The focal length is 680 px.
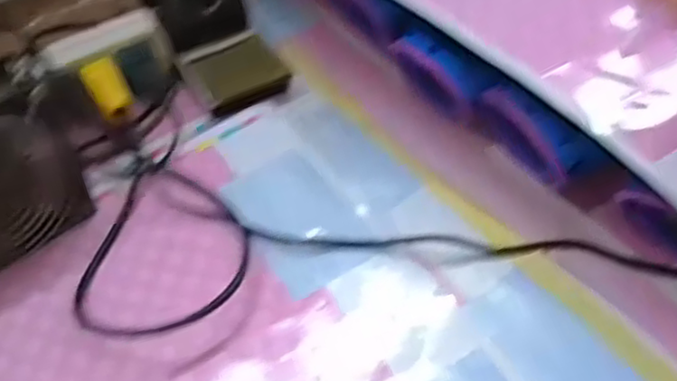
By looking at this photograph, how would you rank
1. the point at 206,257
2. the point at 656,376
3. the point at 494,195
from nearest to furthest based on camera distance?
the point at 656,376 < the point at 206,257 < the point at 494,195

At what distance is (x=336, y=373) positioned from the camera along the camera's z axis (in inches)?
15.31

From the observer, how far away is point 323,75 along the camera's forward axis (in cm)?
54.8

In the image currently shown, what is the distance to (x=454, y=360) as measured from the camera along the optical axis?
39.1 centimetres

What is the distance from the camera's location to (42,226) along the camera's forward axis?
1.412 feet

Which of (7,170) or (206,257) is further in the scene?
(206,257)

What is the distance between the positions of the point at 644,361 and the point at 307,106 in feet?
0.931

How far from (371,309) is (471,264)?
0.069 m

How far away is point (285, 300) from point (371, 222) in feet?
0.269

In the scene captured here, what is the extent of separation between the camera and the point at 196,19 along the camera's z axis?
1.789 ft

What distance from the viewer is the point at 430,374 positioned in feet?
1.265

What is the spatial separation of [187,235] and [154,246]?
0.023 meters

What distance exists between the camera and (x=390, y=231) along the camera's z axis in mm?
452

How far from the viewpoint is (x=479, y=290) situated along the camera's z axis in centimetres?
41.8

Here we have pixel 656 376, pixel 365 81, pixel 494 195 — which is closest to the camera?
pixel 656 376

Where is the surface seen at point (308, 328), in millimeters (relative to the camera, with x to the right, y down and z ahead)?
(-18, 82, 405)

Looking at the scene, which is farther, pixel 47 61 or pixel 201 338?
pixel 47 61

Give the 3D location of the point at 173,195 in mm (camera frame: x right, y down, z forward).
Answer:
(-114, 4, 464)

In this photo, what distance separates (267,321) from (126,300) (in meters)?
0.089

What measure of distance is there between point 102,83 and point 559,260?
1.110ft

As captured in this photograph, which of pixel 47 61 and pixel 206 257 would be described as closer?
pixel 206 257

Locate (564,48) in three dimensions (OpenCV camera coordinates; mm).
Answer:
(137, -86, 430)

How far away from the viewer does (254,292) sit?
416mm
